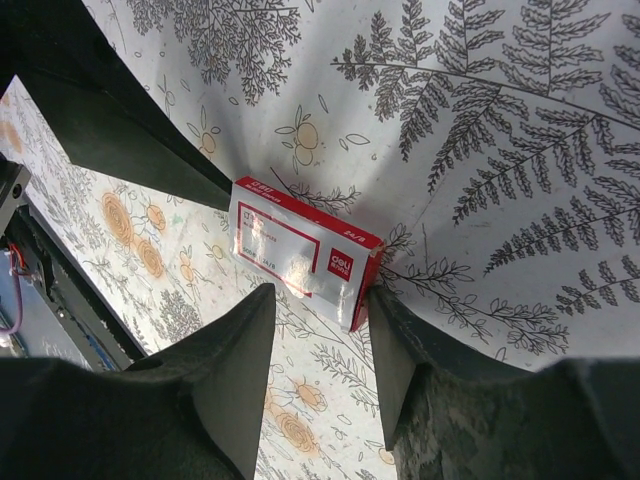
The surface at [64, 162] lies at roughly 30.1 centimeters from the camera.
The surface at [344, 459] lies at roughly 20.7 centimeters from the camera.
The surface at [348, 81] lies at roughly 12.7 centimeters from the camera.
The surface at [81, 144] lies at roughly 15.1 centimeters from the camera.
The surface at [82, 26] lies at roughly 11.4 centimeters from the camera.
